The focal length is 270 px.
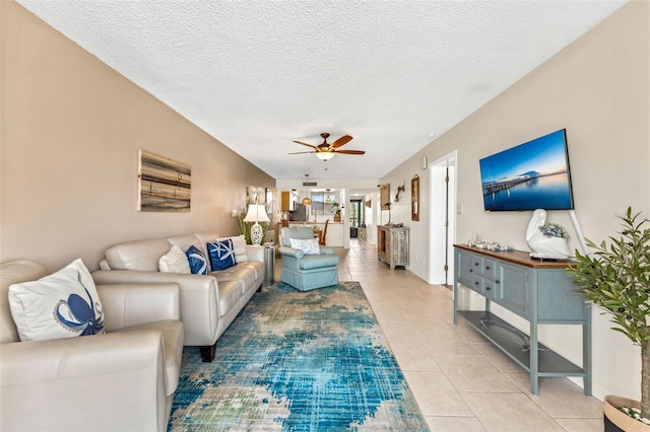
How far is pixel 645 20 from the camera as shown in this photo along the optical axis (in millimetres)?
1480

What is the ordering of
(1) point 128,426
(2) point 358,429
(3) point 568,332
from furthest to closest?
(3) point 568,332 → (2) point 358,429 → (1) point 128,426

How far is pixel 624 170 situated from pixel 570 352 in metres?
1.33

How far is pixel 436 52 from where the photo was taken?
6.51 ft

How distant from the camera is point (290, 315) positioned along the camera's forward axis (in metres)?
3.16

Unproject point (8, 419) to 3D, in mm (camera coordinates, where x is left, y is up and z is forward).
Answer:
(1299, -836, 1094)

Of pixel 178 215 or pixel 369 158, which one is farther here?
pixel 369 158

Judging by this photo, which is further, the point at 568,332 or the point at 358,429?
the point at 568,332

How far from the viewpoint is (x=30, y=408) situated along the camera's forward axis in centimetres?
112

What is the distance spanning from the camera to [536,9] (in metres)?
1.60

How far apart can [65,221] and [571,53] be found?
3810 mm

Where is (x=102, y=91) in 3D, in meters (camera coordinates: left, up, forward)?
(1.80, 1.00, 2.15)

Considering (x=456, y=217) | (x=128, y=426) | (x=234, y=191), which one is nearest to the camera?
(x=128, y=426)

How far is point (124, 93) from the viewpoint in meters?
2.39

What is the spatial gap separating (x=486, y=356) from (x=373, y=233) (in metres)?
8.88

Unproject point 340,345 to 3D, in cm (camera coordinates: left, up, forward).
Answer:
(-15, -119, 246)

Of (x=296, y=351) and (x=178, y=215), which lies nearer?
(x=296, y=351)

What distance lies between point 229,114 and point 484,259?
10.4ft

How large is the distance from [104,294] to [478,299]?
3.63 metres

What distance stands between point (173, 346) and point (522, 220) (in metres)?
2.89

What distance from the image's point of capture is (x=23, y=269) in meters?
1.46

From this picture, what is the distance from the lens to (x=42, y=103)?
66.7 inches

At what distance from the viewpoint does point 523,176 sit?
2262 millimetres
